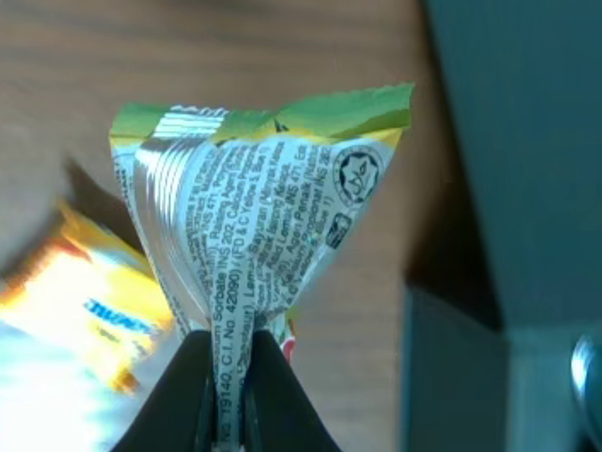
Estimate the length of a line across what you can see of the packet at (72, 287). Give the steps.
Physical size ≈ 6.2 cm
Edges: (27, 259), (156, 340)
Size in the image = √((156 - 27)² + (340 - 259)²) = 152 px
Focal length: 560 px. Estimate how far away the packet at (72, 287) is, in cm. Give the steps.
Distance = focal length · physical size / size in the image = 560 · 6.2 / 152 = 22.8 cm
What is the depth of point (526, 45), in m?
0.242
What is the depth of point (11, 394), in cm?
24.9
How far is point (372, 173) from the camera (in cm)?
10.0
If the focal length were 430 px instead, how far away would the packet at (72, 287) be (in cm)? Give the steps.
Distance = focal length · physical size / size in the image = 430 · 6.2 / 152 = 17.5 cm
